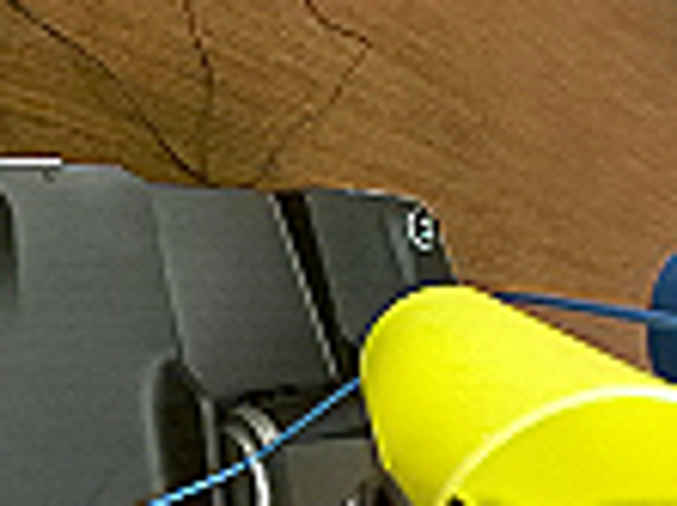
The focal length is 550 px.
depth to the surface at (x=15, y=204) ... 44.1 cm
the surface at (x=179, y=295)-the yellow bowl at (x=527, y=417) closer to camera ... the yellow bowl at (x=527, y=417)
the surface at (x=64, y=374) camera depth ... 41.6 cm
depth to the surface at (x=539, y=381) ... 14.2 cm
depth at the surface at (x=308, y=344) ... 61.3 cm
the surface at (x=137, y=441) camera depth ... 42.4 cm
